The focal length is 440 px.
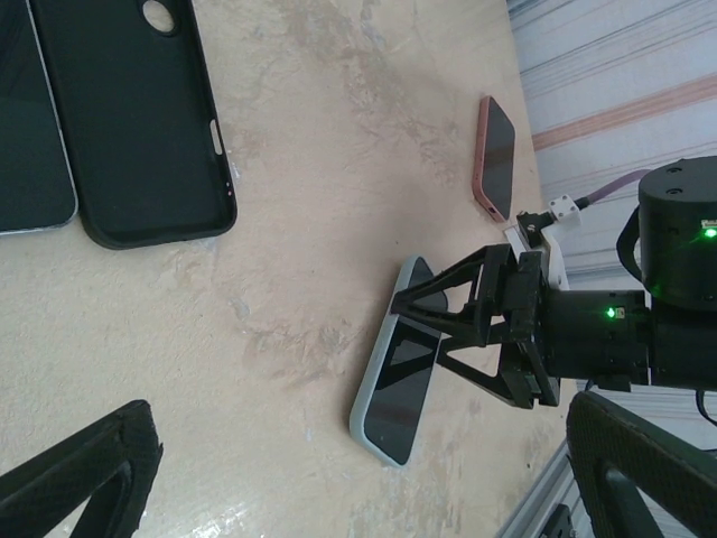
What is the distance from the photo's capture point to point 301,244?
11.00 inches

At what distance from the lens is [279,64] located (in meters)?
0.29

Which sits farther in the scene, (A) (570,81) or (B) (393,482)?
(A) (570,81)

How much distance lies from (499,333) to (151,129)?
8.61 inches

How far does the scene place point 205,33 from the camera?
0.810ft

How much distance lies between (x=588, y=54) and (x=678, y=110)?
15.3 cm

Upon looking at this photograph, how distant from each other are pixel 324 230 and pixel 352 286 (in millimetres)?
45

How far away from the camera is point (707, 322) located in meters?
0.22

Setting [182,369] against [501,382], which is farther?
[501,382]

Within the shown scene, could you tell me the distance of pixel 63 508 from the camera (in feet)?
0.22

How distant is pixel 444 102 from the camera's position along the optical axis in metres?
0.46

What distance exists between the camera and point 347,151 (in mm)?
327

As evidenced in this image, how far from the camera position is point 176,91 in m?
0.22

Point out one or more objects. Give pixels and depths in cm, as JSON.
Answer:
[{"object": "pink case", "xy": [482, 157], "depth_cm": 48.9}, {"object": "empty black rubber phone case", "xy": [136, 124], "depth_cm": 20.6}, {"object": "bare black phone", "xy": [28, 124], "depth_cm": 17.0}]

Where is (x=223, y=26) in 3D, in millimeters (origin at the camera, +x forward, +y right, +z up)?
(257, -77, 142)

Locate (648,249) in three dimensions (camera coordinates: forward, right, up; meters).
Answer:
(0.221, 0.150, 0.009)

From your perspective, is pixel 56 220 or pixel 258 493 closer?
pixel 56 220

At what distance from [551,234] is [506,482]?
27.8cm
